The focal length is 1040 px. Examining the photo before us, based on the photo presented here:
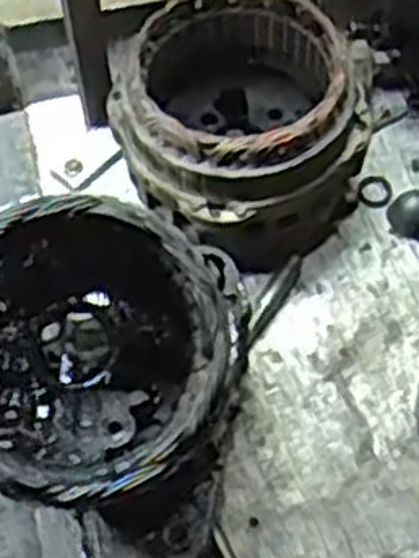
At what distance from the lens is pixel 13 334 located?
1.663 feet

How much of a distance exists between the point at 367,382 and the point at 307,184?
0.119 m

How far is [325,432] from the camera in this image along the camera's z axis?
56.9 cm

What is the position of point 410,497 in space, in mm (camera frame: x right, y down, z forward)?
(105, 113, 552)

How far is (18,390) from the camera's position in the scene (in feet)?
1.665

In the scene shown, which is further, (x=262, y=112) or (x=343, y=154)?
(x=262, y=112)

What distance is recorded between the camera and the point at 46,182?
661mm

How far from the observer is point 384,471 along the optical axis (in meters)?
0.559

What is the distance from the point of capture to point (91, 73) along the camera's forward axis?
0.621 m

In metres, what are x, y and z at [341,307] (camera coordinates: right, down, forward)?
(0.077, 0.016, 0.609)

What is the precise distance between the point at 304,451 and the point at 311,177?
14.7cm

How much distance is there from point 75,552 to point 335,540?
13.3 centimetres

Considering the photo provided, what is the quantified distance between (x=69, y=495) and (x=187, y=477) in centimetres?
8.4

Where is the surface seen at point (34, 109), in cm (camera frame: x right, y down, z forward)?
(-11.7, -11.4, 69.4)

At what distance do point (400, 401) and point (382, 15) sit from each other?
0.243 meters

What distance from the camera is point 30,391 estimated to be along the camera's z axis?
50.8 centimetres

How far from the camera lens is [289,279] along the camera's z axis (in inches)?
23.99

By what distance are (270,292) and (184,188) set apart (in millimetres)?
95

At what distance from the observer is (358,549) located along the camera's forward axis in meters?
0.539
